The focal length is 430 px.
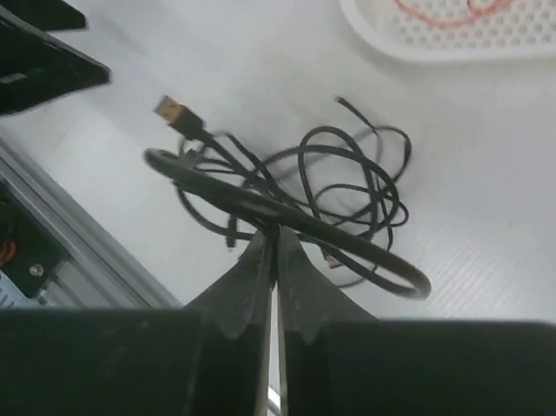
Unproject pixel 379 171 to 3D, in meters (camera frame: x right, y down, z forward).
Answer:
(0.095, -0.034, 0.401)

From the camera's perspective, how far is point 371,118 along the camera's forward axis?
407 millimetres

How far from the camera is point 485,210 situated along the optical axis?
0.379 m

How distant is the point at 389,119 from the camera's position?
40.3cm

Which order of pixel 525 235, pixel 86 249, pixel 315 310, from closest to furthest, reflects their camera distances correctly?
pixel 315 310 → pixel 525 235 → pixel 86 249

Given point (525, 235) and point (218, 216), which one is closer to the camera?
point (525, 235)

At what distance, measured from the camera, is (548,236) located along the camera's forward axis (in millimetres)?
366

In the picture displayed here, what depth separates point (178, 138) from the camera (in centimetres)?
45.5

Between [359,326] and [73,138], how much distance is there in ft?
1.719

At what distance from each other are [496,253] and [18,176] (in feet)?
1.715

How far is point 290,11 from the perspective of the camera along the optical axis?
431 millimetres

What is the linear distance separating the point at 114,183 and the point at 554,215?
1.415 feet

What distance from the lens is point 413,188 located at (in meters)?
0.395

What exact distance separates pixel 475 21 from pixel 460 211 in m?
0.173

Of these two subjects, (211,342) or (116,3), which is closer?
(211,342)

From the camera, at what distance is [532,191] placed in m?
0.370

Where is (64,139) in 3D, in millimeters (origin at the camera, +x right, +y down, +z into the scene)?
(-247, -79, 493)

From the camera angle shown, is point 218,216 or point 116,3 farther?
point 116,3

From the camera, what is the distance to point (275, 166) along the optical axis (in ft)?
1.402

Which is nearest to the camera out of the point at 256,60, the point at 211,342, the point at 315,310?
the point at 211,342

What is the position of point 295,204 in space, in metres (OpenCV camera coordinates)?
(0.017, -0.003, 0.419)
